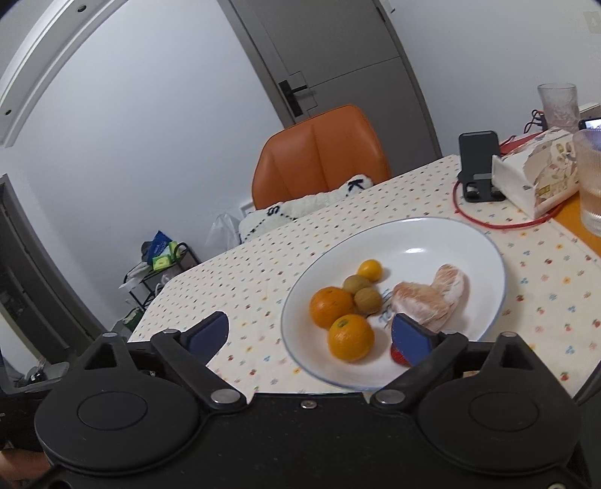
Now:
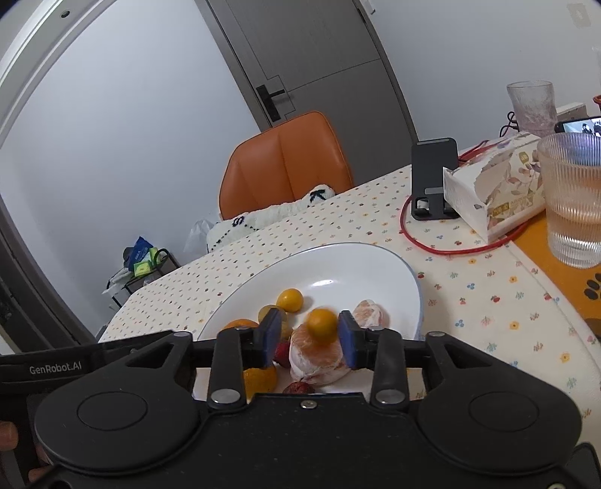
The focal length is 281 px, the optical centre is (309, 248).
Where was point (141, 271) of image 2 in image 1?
[160, 265]
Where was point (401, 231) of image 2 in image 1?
[456, 211]
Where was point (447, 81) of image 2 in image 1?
[467, 79]
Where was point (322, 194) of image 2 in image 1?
[360, 183]
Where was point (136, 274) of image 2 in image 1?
[155, 267]
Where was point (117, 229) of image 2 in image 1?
[135, 223]
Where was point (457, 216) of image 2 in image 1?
[504, 198]
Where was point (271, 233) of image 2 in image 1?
[322, 217]
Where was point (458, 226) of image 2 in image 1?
[506, 206]
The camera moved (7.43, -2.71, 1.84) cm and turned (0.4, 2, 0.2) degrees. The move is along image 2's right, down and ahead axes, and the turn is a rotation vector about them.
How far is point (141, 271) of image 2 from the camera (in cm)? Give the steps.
Match in image 1: (160, 265)
Lens distortion: too large to triangulate
Estimated depth ≈ 170.8 cm
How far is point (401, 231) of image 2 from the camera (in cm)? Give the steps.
Match in image 1: (456, 211)
Lens distortion: too large to triangulate
Estimated depth ≈ 32.4 cm
